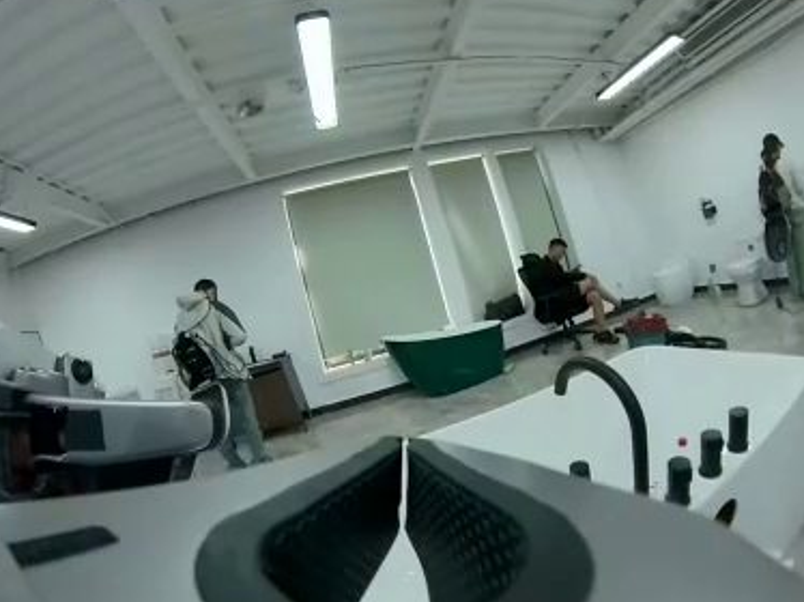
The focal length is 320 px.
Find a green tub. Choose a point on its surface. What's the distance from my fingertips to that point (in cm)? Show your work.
Where the fingertips would meet: at (385, 431), depth ≈ 10.7 cm
Green tub: at (450, 353), depth ≈ 300.9 cm
Forward = object depth - fingertip depth = 300.9 - 10.7 = 290.2 cm
Right of the fingertips ≈ 43.4 cm
Down from the fingertips ≈ 65.3 cm
Straight-line distance = sqrt(forward^2 + right^2 + down^2) = sqrt(290.2^2 + 43.4^2 + 65.3^2) = 300.6 cm
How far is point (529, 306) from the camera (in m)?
3.84
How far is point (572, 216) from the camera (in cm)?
412.4
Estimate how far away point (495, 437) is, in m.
1.04
